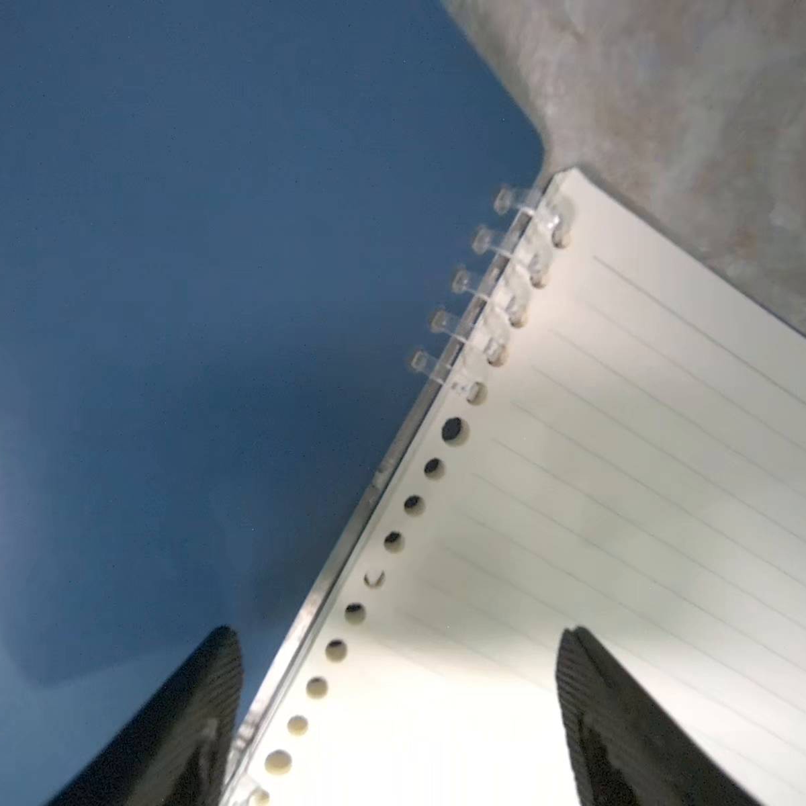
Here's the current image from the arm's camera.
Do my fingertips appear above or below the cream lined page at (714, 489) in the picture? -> Below.
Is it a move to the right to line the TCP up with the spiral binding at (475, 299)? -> Yep.
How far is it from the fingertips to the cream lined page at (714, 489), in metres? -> 0.095 m.
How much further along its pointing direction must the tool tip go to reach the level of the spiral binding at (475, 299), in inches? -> 1.7 in.
